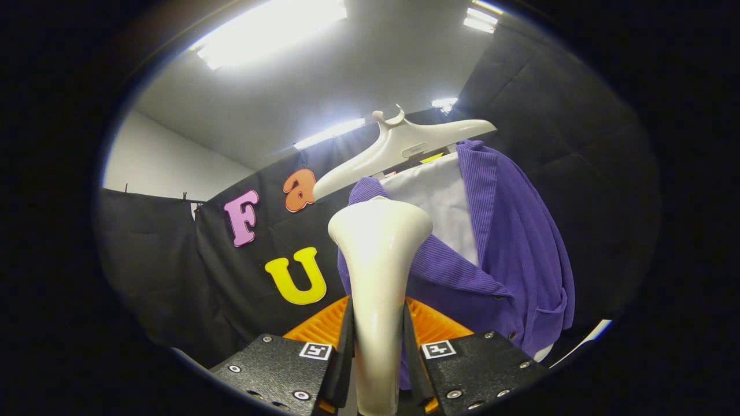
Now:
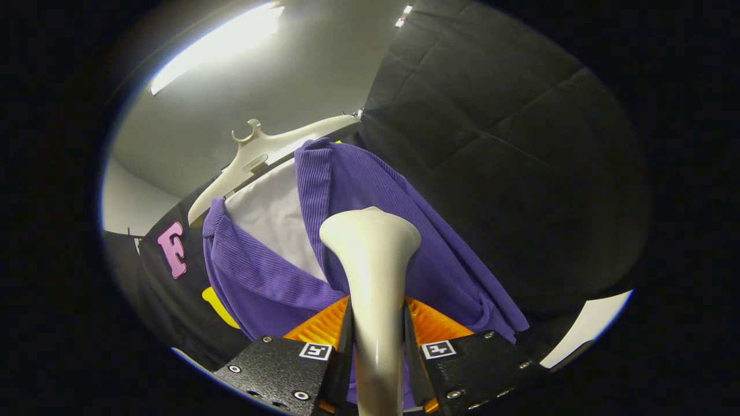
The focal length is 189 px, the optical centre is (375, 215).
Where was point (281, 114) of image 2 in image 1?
[364, 99]
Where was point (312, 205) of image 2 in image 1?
[481, 200]
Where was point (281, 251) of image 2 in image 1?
[442, 235]
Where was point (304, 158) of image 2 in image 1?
[472, 157]
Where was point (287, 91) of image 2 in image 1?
[371, 77]
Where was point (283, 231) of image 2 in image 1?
[447, 220]
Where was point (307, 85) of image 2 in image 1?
[391, 73]
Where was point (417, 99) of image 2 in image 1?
[513, 106]
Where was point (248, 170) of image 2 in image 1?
[407, 156]
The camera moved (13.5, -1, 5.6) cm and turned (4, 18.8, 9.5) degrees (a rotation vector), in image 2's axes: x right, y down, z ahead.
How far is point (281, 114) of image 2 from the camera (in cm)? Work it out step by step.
In image 1: (364, 99)
Lens distortion: too large to triangulate
Depth by eye ≈ 184.8 cm
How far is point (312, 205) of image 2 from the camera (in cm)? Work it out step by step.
In image 1: (481, 200)
Lens distortion: too large to triangulate
Depth by eye ≈ 21.6 cm
